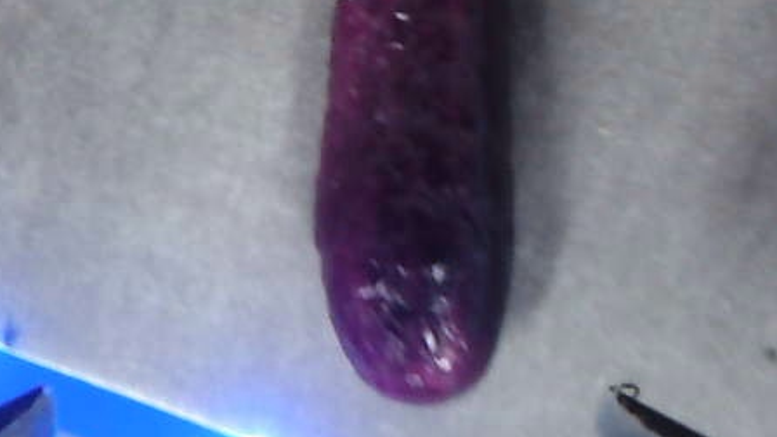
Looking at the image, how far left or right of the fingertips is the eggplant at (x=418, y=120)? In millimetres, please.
18 mm right.

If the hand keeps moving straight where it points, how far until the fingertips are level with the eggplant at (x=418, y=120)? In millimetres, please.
49 mm.

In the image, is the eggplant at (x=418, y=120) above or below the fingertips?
Above.

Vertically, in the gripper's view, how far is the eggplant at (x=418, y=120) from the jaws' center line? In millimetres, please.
40 mm up.

